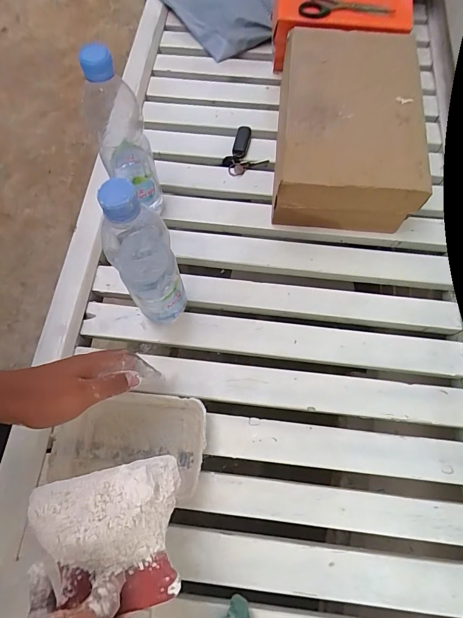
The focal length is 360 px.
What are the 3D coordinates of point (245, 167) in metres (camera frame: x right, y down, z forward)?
(0.023, -0.242, 0.622)

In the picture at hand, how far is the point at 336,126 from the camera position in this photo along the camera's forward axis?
51.2cm

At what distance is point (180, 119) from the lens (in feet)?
2.192

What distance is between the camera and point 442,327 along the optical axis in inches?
20.49

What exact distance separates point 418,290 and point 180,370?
1.271 ft

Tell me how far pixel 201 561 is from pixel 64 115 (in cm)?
131.4

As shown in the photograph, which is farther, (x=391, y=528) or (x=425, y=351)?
(x=425, y=351)

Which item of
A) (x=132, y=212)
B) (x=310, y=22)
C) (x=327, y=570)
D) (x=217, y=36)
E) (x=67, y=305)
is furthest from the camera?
(x=217, y=36)

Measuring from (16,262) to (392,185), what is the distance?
970 mm

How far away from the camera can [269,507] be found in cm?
43.1

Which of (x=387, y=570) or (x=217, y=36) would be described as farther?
(x=217, y=36)

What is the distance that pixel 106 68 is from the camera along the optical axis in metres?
0.365

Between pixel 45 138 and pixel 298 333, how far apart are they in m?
1.129

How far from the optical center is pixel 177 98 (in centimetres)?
68.8

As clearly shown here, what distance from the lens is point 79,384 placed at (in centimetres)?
32.5

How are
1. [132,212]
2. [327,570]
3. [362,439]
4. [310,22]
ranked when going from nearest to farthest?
[132,212], [327,570], [362,439], [310,22]

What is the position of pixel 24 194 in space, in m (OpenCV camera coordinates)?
(-0.632, -0.347, 1.106)

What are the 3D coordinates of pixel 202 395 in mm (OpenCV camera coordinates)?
(-39, 114, 482)

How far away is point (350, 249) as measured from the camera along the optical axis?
0.565 metres

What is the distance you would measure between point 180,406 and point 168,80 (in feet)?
2.074

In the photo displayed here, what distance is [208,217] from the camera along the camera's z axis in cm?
58.5

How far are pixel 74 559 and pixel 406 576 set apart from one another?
35.9 centimetres

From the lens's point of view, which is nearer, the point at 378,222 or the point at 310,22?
the point at 378,222
